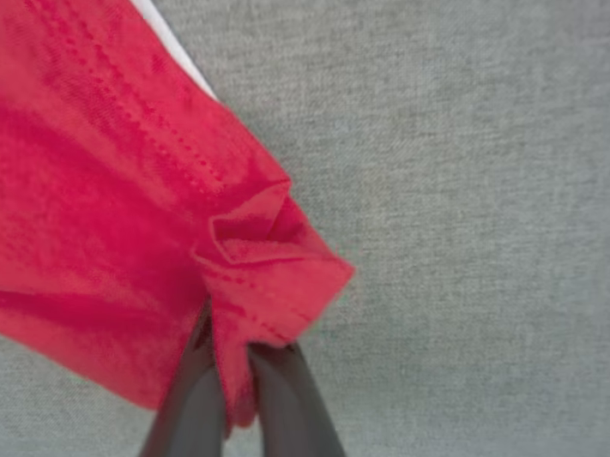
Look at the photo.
Estimate the distance between the camera and the surface at (510, 338). (in centimetres) Number only. Answer: 11.9
Need depth of the surface at (433, 316) from the camera. (in centimetres) Number only. Answer: 11.5
Distance of the surface at (558, 441) from the lens, in centimetres? Number only. Answer: 13.1
